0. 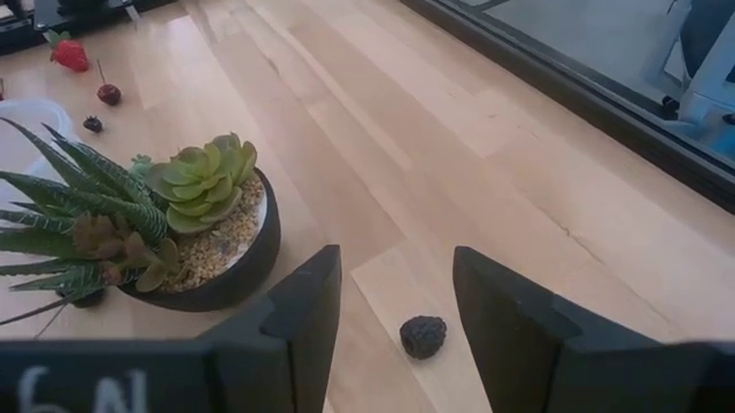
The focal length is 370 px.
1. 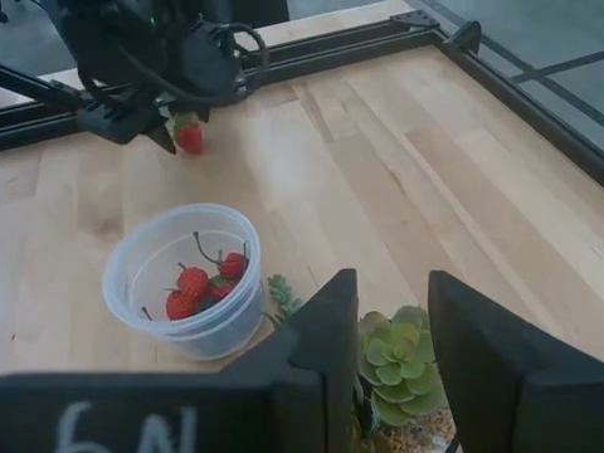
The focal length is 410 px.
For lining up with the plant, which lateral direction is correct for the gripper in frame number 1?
right

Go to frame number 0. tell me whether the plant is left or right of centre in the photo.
left

